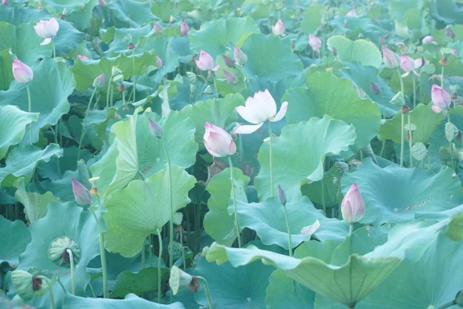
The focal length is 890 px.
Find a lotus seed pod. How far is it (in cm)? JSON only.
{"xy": [62, 251], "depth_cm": 250.5}
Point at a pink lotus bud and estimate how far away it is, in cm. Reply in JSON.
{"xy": [353, 205], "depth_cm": 239.8}
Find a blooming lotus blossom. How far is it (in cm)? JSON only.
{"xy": [259, 112], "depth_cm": 283.4}
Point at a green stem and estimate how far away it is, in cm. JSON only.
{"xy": [234, 203], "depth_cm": 268.1}
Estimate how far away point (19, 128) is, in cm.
310.3
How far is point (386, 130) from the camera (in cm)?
343.3
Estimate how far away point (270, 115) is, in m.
2.847
